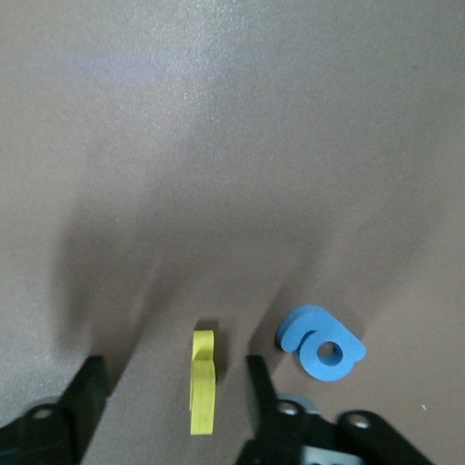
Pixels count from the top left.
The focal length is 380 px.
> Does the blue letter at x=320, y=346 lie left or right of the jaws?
Right, judging by the image.
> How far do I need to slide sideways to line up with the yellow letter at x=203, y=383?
Maybe 1.2 centimetres to the right.
